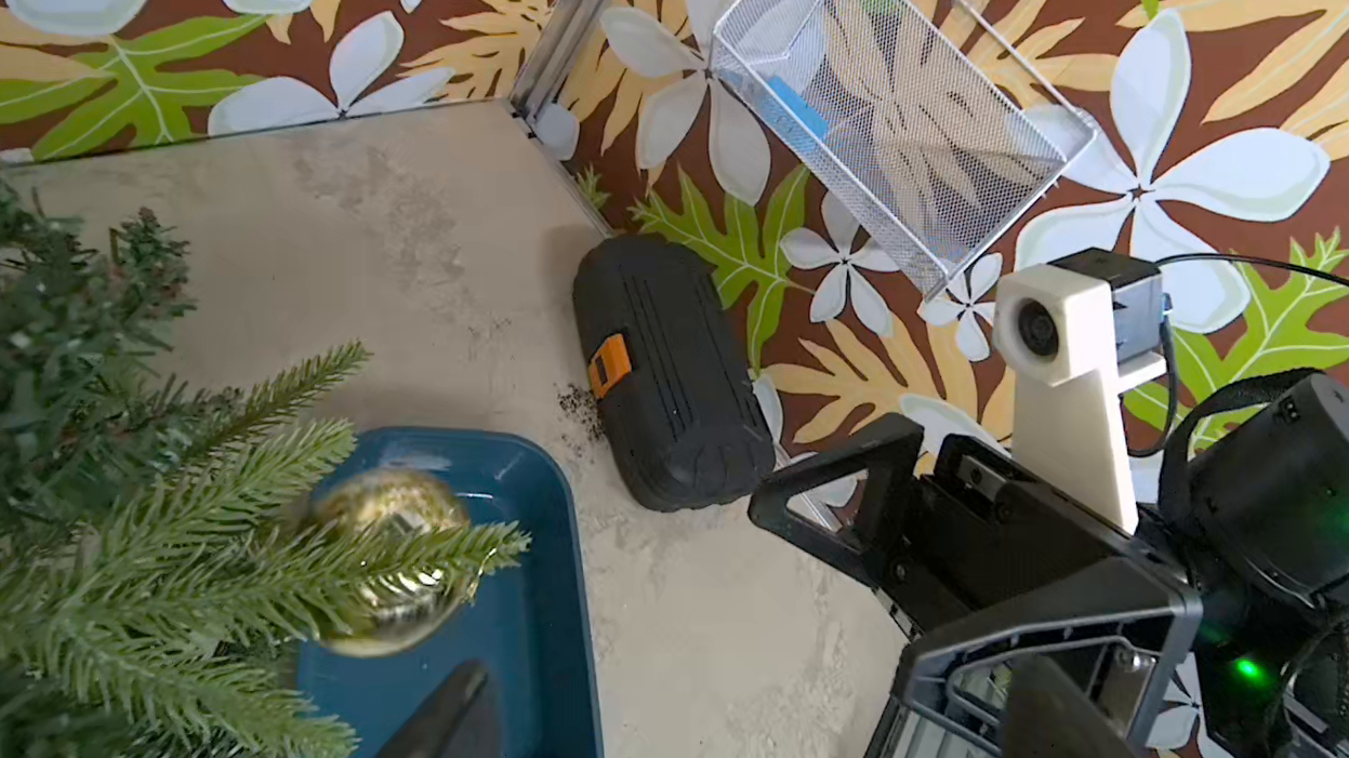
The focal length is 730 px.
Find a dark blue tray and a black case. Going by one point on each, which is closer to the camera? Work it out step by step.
Dark blue tray: pixel (518, 628), depth: about 50.9 cm
Black case: pixel (691, 443), depth: about 61.7 cm
Comparison: 50.9 < 61.7
Answer: dark blue tray
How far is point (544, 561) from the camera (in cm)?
51.7
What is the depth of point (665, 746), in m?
0.532
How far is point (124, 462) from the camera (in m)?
0.189
